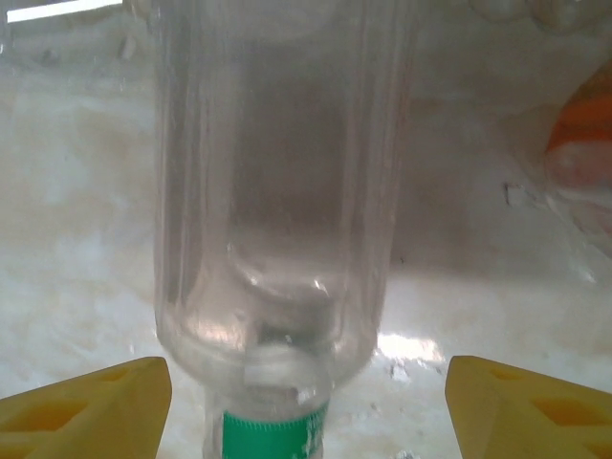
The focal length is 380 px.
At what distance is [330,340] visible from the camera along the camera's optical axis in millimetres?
143

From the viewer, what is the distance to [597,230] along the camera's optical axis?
11.8 cm

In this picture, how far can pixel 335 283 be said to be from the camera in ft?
0.459

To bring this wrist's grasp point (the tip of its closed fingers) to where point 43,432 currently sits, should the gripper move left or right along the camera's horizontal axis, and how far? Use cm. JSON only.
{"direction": "left", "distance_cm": 4.3}

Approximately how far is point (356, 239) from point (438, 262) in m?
0.030

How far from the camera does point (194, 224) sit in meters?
0.142

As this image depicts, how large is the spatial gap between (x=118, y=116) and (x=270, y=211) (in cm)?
6.6

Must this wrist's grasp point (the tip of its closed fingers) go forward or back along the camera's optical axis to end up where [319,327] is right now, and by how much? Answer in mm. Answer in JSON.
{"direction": "forward", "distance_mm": 49}

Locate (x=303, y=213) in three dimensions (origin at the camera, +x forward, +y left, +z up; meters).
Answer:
(0.136, 0.001, 0.007)

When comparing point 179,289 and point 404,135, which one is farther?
point 179,289

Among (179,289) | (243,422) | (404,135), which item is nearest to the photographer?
(243,422)

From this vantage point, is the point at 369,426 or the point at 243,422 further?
the point at 369,426

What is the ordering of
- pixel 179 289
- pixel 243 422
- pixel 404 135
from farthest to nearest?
pixel 179 289, pixel 404 135, pixel 243 422

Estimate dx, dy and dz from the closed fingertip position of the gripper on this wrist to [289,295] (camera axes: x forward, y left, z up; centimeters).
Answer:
(4.9, 0.7, 1.2)

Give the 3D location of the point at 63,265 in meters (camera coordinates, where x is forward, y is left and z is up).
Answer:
(0.151, 0.099, -0.013)

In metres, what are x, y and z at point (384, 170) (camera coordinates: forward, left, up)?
(0.130, -0.027, 0.022)

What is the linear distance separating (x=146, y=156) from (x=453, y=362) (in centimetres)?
12.2

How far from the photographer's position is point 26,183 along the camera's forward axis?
146 millimetres

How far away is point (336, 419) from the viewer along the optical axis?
15.1 centimetres

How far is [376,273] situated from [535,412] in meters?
0.077

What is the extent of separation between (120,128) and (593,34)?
0.160 metres

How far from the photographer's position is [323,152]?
13.1cm

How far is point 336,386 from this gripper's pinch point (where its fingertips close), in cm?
6.2

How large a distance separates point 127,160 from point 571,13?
15.6cm

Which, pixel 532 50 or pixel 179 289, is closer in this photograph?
pixel 532 50

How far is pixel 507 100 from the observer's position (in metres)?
0.121

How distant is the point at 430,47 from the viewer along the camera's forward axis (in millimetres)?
121
